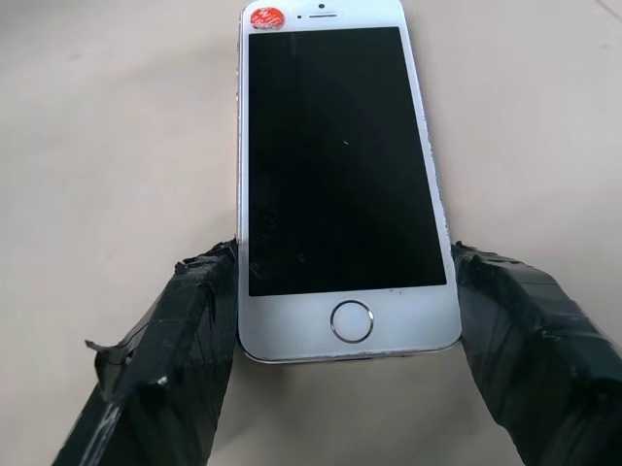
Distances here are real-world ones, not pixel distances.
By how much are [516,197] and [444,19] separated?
74 millimetres

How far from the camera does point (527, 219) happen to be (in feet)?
0.372

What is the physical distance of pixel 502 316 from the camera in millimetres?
69

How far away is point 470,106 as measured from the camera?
0.419 feet

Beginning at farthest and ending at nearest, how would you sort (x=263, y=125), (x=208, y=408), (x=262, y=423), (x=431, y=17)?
(x=431, y=17) → (x=263, y=125) → (x=262, y=423) → (x=208, y=408)

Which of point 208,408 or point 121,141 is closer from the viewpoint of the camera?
point 208,408

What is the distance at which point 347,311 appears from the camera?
0.096 meters

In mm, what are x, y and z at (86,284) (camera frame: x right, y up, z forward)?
(-63, -15, 110)

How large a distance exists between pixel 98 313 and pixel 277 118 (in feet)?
0.250

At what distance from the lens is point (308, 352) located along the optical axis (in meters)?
0.092

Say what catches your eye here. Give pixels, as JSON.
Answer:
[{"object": "phone", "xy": [335, 184]}]

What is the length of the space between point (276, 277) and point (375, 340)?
0.029 metres

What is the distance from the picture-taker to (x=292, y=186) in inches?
4.27

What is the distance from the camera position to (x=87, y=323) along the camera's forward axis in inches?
4.16

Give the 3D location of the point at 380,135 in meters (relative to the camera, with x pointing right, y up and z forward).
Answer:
(0.022, 0.029, 0.114)

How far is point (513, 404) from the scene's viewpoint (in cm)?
6.7

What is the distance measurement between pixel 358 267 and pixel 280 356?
0.097 feet

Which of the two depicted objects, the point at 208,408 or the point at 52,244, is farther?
the point at 52,244
